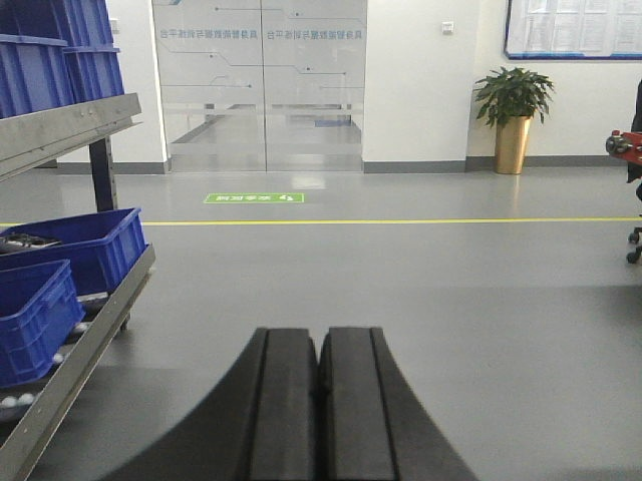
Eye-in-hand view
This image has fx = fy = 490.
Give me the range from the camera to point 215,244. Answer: 2753 millimeters
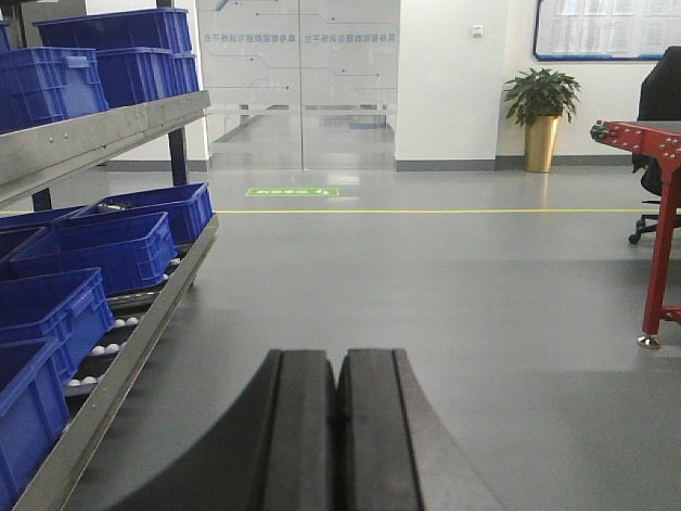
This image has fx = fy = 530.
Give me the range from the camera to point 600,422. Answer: 1581 millimeters
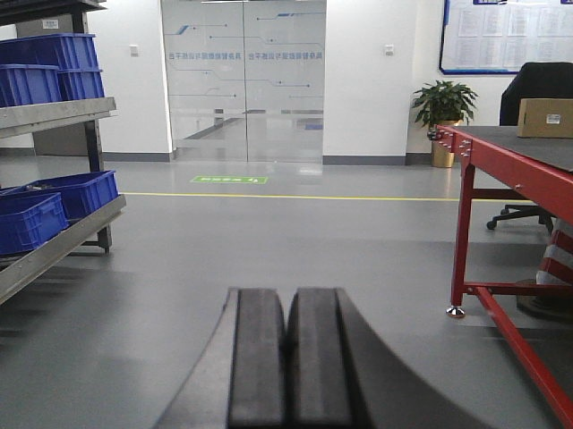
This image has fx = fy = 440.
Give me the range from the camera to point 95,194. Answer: 2152 millimeters
